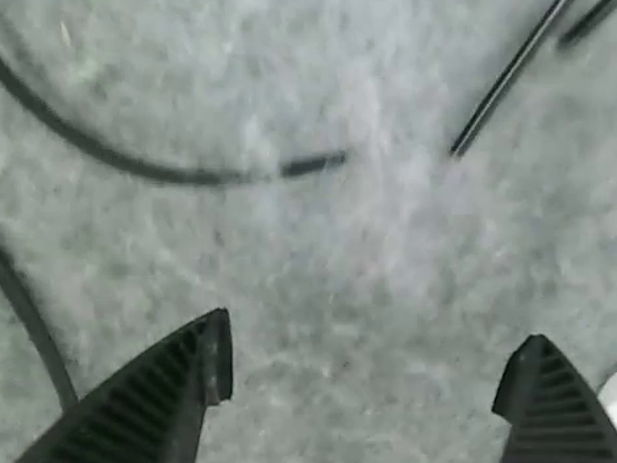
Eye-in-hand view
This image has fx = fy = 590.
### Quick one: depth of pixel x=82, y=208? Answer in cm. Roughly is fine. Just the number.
14

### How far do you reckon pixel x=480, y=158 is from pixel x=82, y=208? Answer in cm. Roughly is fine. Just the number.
10

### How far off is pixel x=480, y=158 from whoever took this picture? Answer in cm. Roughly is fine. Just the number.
15

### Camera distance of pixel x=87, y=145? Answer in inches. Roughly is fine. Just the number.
5

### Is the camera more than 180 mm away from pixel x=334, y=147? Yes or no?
no

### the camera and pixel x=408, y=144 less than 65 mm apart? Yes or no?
no

